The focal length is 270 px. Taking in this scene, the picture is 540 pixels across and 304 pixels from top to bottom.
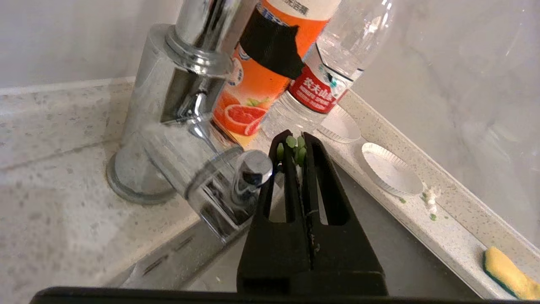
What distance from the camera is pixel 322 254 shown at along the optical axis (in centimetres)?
7.2

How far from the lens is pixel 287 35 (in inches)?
7.94

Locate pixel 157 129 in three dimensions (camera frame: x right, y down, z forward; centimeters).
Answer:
(-6.6, -1.4, 15.8)

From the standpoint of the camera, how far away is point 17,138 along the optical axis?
168 millimetres

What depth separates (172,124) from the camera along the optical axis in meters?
0.158

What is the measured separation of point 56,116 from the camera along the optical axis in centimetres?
18.2

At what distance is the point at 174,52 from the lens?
5.45 inches

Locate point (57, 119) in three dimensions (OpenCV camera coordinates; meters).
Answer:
(-0.143, -0.023, 0.182)

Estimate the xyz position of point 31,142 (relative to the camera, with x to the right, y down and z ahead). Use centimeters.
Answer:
(-15.3, -0.7, 17.3)

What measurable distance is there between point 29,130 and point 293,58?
0.615 feet

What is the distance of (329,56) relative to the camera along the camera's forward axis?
0.267 metres

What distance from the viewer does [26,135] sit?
171 mm

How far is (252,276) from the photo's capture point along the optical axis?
0.217 feet
